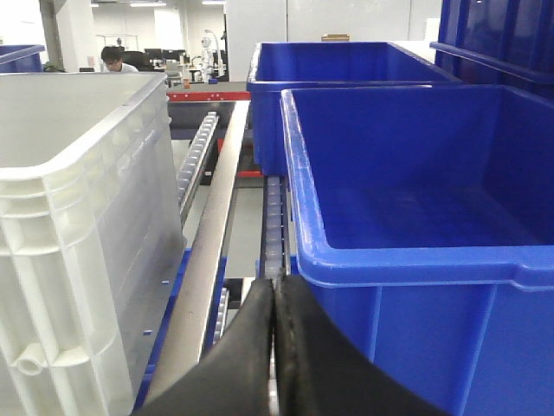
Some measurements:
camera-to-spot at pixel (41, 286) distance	10.4 inches
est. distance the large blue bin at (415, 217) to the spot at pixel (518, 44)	12.8 inches
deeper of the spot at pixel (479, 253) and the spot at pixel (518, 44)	The spot at pixel (518, 44)
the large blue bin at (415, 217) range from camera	24.7 inches
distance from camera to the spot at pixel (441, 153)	27.2 inches
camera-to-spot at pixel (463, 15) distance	33.3 inches
